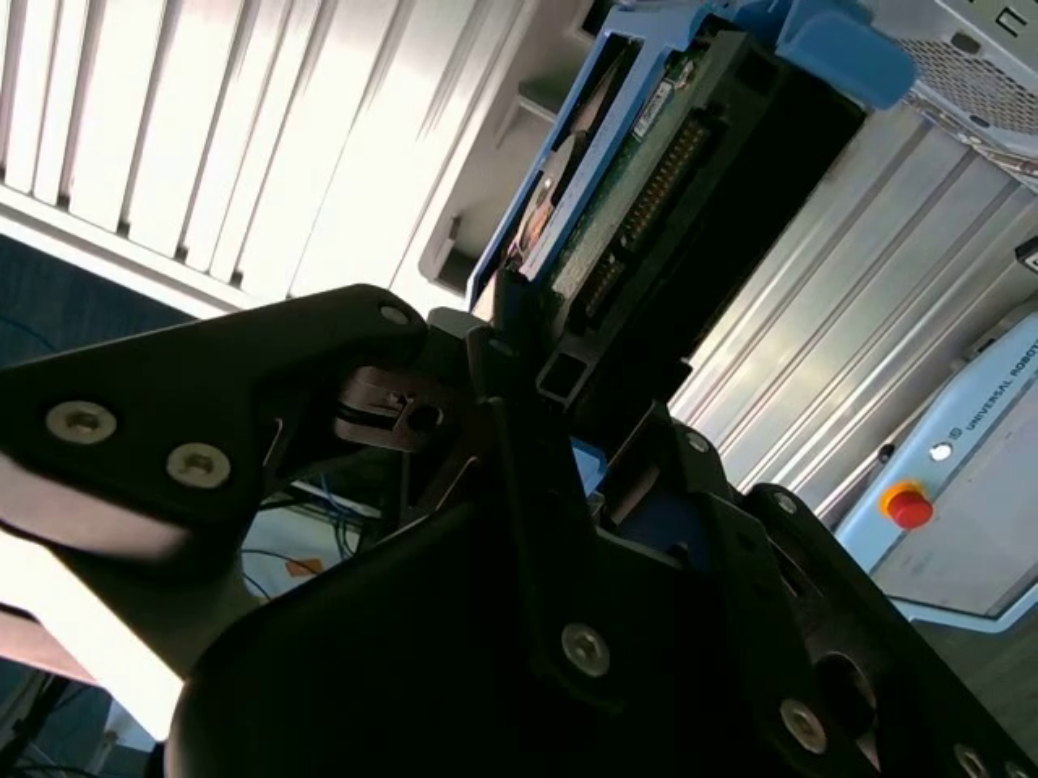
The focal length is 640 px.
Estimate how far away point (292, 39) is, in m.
0.379
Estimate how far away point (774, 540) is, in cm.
11.5
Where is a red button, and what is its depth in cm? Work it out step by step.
Pixel: (910, 509)
Opposite edges: (895, 494), (925, 524)
Size in the image = √((925 - 895)² + (524 - 494)²) = 42 px
Actual size ≈ 3.2 cm
Depth = focal length · actual size / size in the image = 640 · 3.2 / 42 = 48.8 cm
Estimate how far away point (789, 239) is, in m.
0.439
